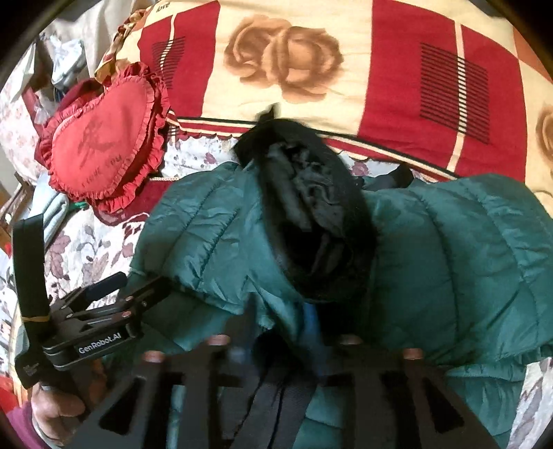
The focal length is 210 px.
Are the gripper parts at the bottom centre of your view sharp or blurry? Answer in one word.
Blurry

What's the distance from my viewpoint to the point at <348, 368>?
64 millimeters

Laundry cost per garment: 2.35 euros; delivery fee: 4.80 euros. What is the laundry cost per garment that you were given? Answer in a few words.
2.35 euros per garment

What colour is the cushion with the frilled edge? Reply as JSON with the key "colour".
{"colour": "red"}

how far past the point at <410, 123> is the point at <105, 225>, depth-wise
182 millimeters

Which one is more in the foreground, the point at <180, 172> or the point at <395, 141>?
the point at <395, 141>

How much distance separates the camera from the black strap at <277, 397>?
112 millimeters

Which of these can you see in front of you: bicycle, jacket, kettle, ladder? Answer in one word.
Jacket

